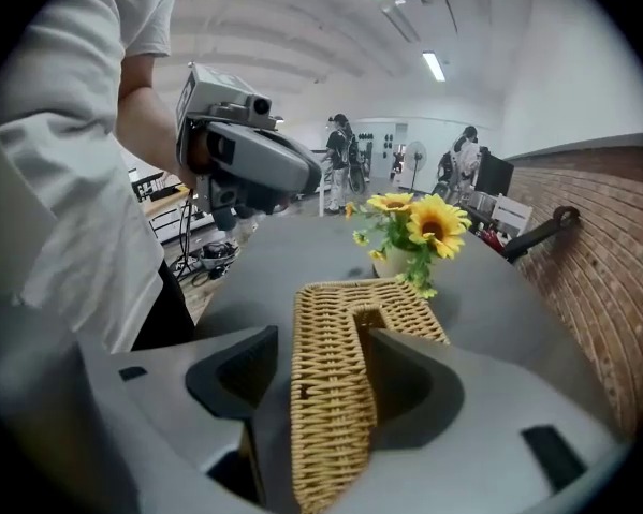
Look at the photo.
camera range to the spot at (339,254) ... 0.391 m.
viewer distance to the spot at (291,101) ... 3.550 m.
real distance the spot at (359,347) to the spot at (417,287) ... 0.157 m.
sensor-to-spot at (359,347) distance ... 0.120 m.
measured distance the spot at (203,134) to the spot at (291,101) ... 5.654 m.
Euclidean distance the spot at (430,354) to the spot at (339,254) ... 0.341 m.
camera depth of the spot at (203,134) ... 0.105 m.
